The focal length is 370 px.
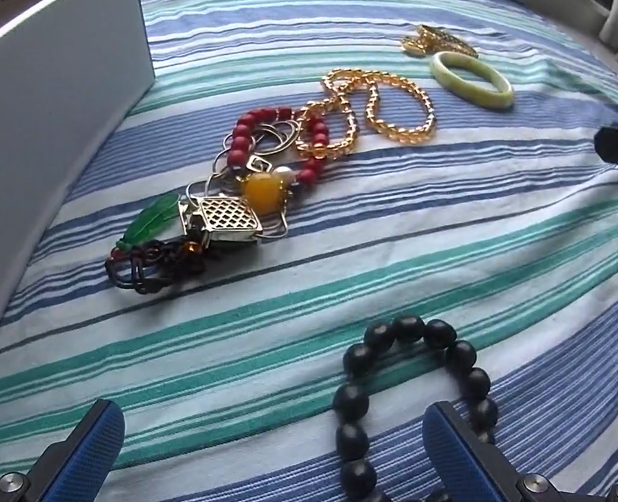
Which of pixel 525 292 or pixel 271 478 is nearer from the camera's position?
pixel 271 478

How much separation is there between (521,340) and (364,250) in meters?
0.085

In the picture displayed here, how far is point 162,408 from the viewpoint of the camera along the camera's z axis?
117 millimetres

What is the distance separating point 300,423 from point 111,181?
15.5 cm

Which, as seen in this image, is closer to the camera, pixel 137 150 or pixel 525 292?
pixel 525 292

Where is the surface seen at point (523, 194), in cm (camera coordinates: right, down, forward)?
(13.5, -3.9, 20.4)

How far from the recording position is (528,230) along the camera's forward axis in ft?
0.611

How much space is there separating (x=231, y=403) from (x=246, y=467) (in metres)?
0.024

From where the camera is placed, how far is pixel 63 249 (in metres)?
0.150

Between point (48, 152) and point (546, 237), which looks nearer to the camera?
point (48, 152)

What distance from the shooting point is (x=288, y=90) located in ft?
0.782

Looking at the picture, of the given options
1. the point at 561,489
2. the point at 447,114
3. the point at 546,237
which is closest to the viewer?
the point at 561,489

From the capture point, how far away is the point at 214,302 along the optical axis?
0.144 meters

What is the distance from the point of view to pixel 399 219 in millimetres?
178

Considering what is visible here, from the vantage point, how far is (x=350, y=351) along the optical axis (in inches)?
5.21

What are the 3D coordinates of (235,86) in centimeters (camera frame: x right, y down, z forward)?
(-4.8, -11.7, 23.8)

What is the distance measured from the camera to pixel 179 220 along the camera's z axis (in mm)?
166

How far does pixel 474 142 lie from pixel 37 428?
0.947 ft

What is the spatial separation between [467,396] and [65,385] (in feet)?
0.527

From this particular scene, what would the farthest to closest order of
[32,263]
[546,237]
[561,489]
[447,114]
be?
[447,114] > [546,237] > [32,263] > [561,489]

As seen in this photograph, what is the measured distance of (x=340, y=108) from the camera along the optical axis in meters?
0.222

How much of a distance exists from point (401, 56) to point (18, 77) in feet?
0.959

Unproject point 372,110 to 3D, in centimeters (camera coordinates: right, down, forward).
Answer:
(4.2, -9.1, 22.5)
